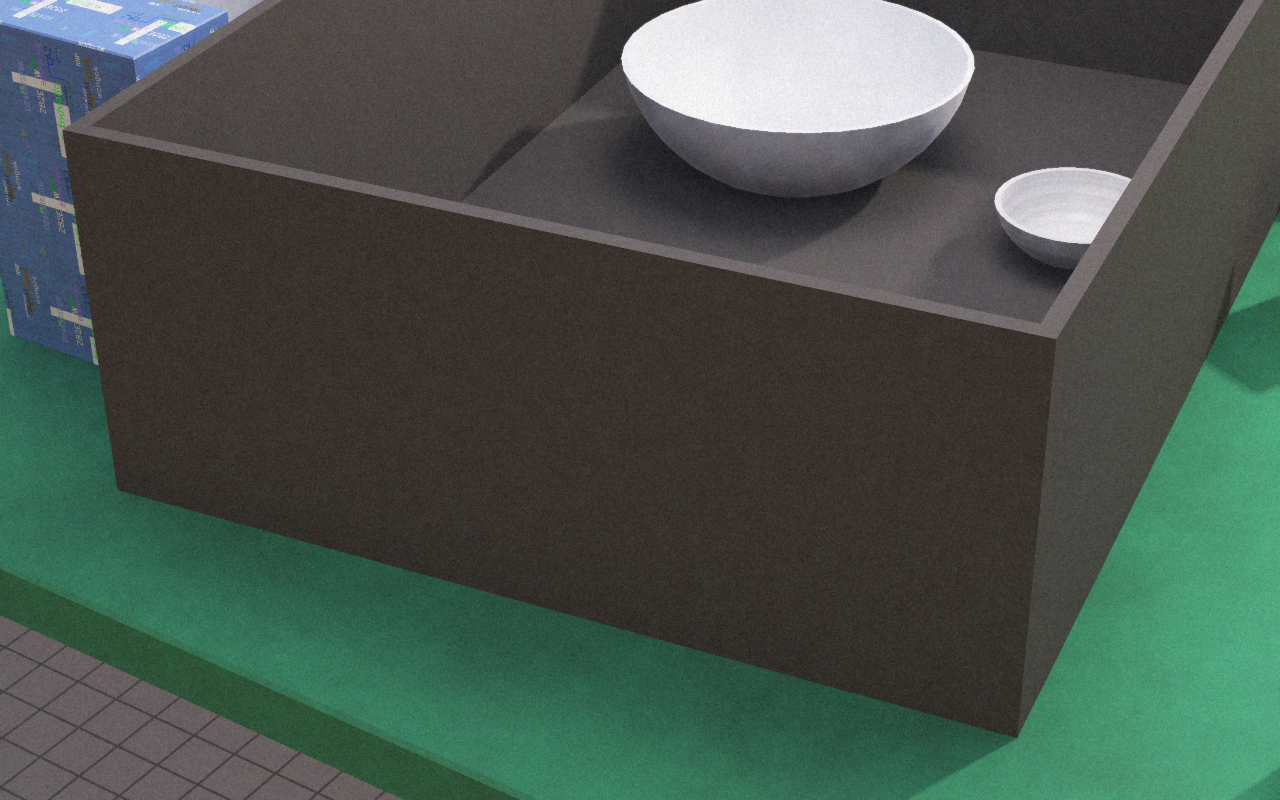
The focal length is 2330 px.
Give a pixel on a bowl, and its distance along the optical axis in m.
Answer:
[1058, 211], 1.189 m

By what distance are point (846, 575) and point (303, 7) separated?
37.8cm

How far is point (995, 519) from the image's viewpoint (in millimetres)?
813

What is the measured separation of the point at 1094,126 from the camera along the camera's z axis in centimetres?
129.4

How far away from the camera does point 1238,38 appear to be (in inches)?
38.46

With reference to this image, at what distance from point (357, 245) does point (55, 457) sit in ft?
0.743

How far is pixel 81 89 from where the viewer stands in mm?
1006

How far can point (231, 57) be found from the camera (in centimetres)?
99.6

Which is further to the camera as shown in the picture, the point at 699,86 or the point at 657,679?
the point at 699,86

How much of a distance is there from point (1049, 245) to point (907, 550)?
335 mm

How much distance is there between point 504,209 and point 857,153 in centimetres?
18.8

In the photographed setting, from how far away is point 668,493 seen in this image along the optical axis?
0.871 m

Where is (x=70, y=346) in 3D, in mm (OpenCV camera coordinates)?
(-267, -25, 1093)

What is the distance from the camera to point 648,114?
1.198m

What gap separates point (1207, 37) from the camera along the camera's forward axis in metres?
1.321

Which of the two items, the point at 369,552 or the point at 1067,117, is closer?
the point at 369,552

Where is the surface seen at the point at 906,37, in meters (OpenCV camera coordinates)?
(0.146, -0.199, 1.281)

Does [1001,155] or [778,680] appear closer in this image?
[778,680]
